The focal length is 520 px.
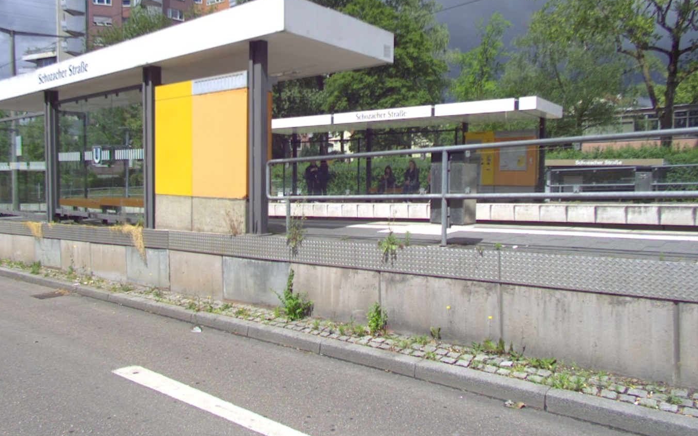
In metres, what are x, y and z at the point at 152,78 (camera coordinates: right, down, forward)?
(-2.91, -2.01, 7.34)

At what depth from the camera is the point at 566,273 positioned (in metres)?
4.07

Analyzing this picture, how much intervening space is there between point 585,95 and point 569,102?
4.80ft

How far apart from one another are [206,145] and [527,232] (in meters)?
4.02

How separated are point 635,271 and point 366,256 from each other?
2283 mm

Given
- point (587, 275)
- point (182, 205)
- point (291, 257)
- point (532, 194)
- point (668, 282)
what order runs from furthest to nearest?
point (182, 205) → point (291, 257) → point (532, 194) → point (587, 275) → point (668, 282)

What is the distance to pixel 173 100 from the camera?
703 cm

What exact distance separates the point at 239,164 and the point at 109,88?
4.72 m

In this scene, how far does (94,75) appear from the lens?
8.15m

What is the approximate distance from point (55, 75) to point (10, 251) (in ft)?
14.4

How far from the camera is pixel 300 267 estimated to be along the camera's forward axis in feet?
18.8

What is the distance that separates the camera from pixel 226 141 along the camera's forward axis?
252 inches

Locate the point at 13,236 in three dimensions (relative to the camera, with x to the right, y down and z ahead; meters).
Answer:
(-7.35, 0.40, 10.73)

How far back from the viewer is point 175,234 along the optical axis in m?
7.05

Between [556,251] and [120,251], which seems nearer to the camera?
[556,251]

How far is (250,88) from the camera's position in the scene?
243 inches

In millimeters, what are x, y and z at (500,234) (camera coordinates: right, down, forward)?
(1575, 163, 5632)

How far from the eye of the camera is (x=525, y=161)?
1503cm

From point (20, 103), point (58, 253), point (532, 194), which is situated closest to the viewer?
point (532, 194)

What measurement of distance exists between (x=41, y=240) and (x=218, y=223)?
5429 millimetres

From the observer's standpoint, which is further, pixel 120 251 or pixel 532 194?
pixel 120 251

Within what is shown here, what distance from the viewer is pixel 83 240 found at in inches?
343

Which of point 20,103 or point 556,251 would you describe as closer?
point 556,251
